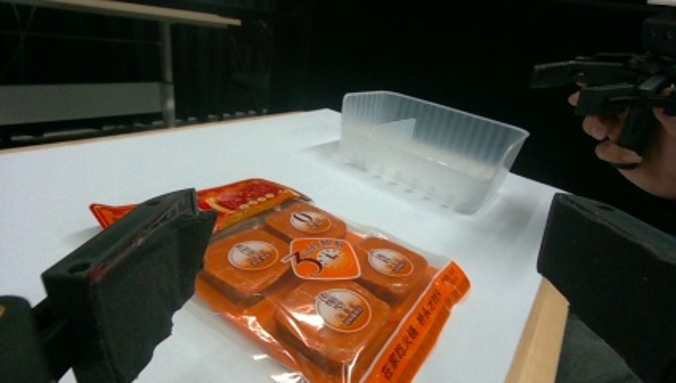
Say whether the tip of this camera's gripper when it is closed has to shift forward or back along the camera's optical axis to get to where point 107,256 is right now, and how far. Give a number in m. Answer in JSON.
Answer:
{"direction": "back", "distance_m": 0.054}

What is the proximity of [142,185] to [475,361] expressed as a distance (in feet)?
1.130

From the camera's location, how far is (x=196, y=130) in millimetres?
536

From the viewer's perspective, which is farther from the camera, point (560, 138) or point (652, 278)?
point (560, 138)

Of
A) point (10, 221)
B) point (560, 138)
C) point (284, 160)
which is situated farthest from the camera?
point (560, 138)

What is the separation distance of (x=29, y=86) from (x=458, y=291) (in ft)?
5.908

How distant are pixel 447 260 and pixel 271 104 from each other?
152.6 cm

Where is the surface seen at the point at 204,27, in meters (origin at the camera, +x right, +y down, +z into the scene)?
(-0.895, -1.101, 2.311)

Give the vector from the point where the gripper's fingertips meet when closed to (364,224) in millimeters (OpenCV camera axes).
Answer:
(18, 26, 248)

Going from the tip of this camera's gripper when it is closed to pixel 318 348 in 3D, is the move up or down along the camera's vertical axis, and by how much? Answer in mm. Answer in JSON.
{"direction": "down", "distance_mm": 79}

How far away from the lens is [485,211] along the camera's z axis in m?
0.438

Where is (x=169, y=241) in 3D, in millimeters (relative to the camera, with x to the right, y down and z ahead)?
(-35, 10, 73)

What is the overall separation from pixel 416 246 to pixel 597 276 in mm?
271

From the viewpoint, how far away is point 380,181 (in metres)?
0.471

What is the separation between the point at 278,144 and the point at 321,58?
116.9 cm

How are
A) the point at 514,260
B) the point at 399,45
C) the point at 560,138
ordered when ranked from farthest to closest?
the point at 399,45
the point at 560,138
the point at 514,260

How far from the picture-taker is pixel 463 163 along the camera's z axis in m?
0.531

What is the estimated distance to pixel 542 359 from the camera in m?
0.239

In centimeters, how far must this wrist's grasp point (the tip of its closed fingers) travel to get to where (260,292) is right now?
13.5

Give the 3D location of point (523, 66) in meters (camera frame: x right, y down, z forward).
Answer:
(0.590, -0.400, 1.094)

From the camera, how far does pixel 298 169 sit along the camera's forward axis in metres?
0.464

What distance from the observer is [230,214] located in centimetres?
31.7

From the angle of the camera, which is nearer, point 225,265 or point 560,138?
point 225,265

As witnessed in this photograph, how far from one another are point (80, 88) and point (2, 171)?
1.484m

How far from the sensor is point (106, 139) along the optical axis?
0.452 meters

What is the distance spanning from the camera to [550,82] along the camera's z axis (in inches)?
14.94
